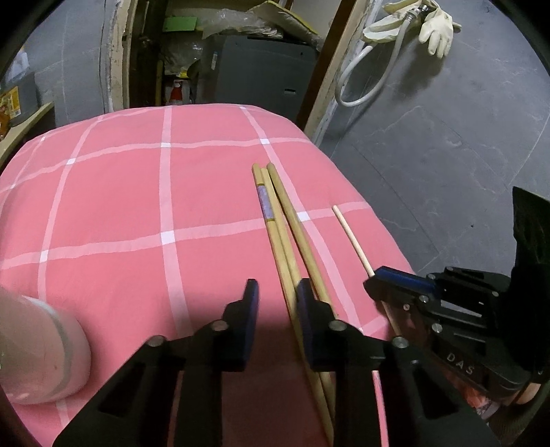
> From this vantage point, how far off is the point at (205, 71) in mm? Answer in JSON.
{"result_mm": 868}
> What's nearer the camera in this picture, the point at (204, 343) or the point at (437, 278)? Answer in JSON.
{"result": "point at (204, 343)"}
> Using depth, how far is the point at (176, 69) from the point at (437, 278) in mm? Answer in JSON.
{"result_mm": 1934}
> depth of the point at (176, 69)
(Unit: mm) Answer in JSON.
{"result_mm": 1173}
> Range to the point at (221, 217) in mm? Answer in JSON.
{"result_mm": 151}
